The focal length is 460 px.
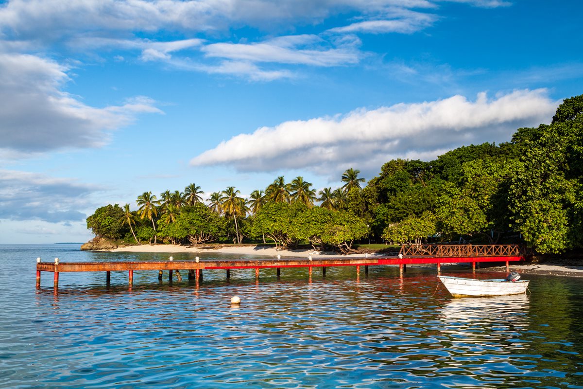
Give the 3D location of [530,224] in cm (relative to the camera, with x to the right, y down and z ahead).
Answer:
(2603, 330, 5003)

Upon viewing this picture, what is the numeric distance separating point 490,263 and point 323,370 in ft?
183

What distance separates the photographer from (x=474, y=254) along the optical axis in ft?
181

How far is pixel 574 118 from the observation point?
198 ft

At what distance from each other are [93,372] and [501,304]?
25.1 meters

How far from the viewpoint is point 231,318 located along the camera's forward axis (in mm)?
24422

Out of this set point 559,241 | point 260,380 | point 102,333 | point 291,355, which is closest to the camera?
point 260,380

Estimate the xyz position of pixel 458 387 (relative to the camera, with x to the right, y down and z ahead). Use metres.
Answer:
(4.67, 5.41, 12.88)

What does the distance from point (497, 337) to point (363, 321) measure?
256 inches

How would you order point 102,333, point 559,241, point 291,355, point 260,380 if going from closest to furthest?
point 260,380 < point 291,355 < point 102,333 < point 559,241

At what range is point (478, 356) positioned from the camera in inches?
644

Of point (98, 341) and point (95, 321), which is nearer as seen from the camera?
point (98, 341)

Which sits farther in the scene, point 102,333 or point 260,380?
point 102,333

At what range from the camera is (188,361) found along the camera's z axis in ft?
51.5

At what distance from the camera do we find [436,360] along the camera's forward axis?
51.7 feet

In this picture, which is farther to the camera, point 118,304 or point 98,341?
point 118,304

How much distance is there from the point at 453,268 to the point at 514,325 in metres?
40.8

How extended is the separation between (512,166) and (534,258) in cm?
1257

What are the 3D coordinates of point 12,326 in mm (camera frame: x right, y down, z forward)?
(-13566, 6422, 22391)

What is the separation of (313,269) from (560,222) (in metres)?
31.2

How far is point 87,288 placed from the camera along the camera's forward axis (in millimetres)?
40688

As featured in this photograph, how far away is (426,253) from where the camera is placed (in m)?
77.4

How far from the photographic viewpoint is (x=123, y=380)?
13.6 meters
